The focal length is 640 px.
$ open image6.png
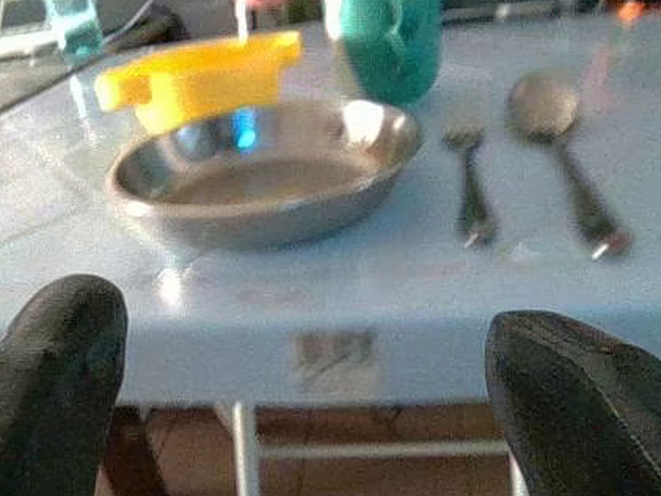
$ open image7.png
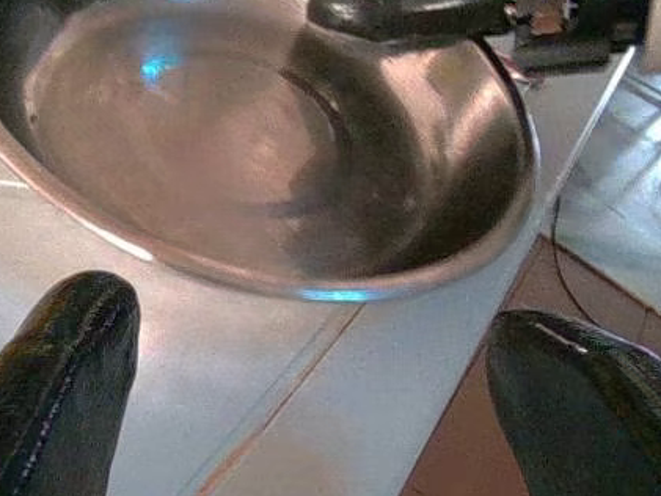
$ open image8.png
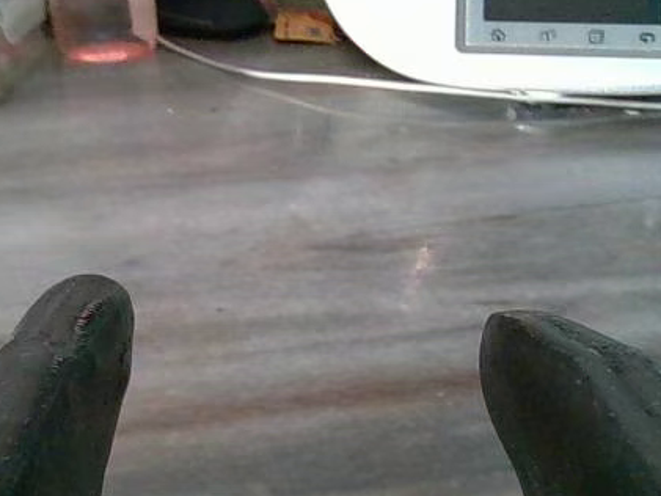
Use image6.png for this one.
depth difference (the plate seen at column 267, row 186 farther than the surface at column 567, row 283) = 10.6 cm.
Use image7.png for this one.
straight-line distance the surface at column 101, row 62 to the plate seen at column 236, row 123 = 4.6 cm.
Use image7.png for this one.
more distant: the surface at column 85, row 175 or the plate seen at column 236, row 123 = The plate seen at column 236, row 123.
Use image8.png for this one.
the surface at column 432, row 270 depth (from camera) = 21.2 cm.
